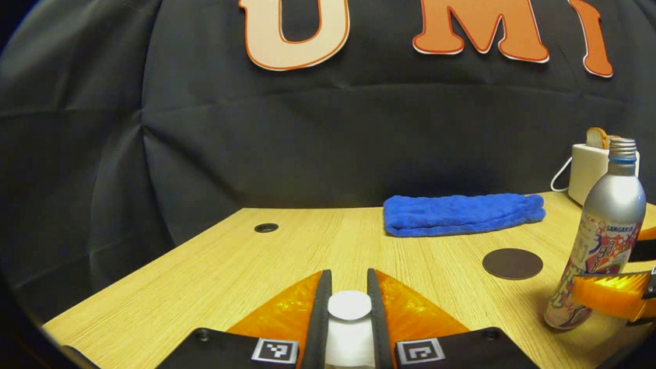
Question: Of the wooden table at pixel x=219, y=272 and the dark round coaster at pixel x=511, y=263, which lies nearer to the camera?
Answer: The dark round coaster.

